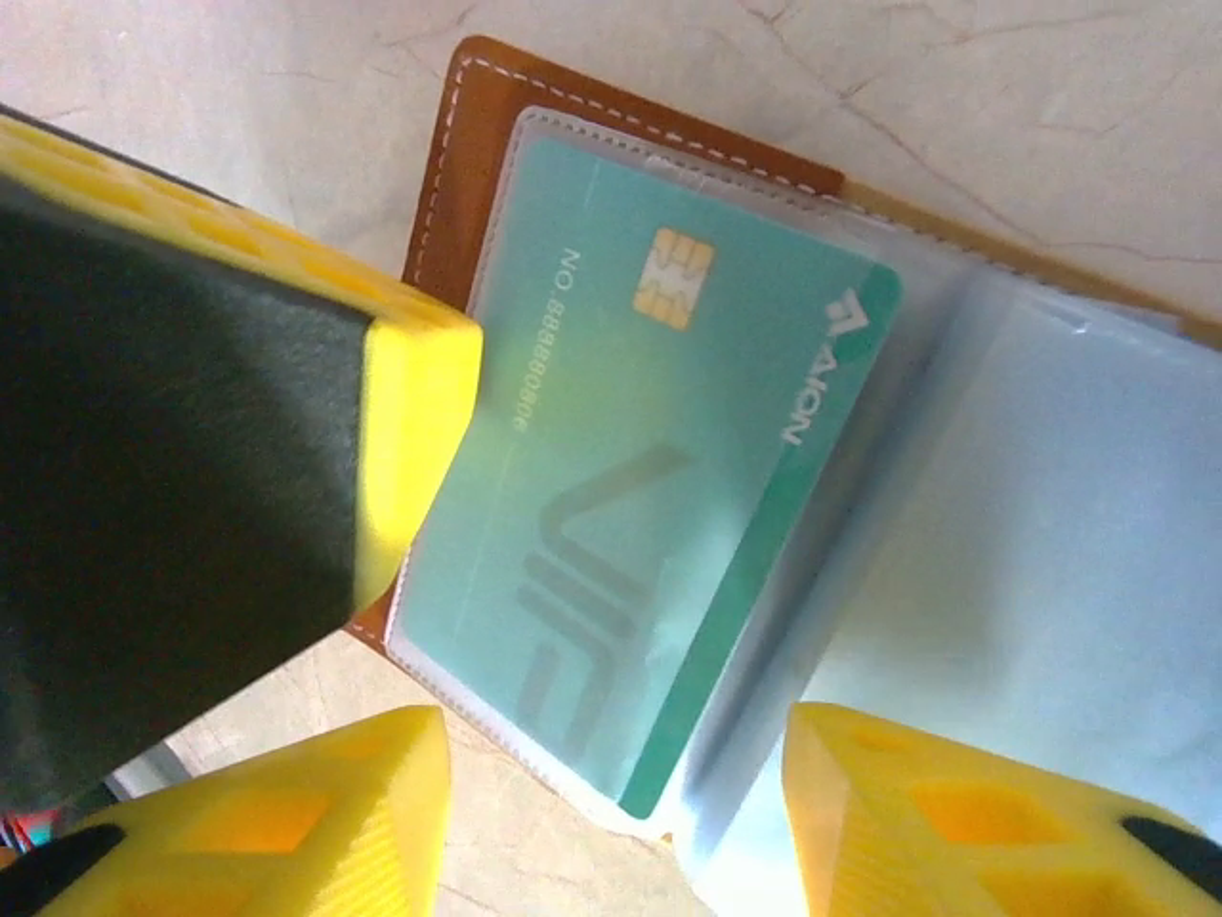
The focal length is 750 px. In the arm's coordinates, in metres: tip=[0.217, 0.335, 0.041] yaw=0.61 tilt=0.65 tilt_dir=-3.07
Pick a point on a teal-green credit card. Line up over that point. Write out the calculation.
Teal-green credit card: at (680, 344)
Spot straight below the gripper: (668, 700)
Gap right in the image ≈ 0.003 m
Gap up in the image ≈ 0.049 m
Image right, in the arm's axes = (cos(yaw), sin(yaw)) = (cos(0.61), sin(0.61)) = (0.820, 0.573)
Image up, in the arm's axes = (-sin(yaw), cos(yaw)) = (-0.573, 0.820)
Move = gap right × image right + gap up × image up = 0.003 × (0.820, 0.573) + 0.049 × (-0.573, 0.820) = (-0.026, 0.042) m
Target = tip + move = (0.217, 0.335) + (-0.026, 0.042) = (0.191, 0.377) m
Length of the move = √((-0.026)² + 0.042²) = 0.049 m
Lined up before moving (within 0.02 m)? 0.049 ≥ 0.02, so no
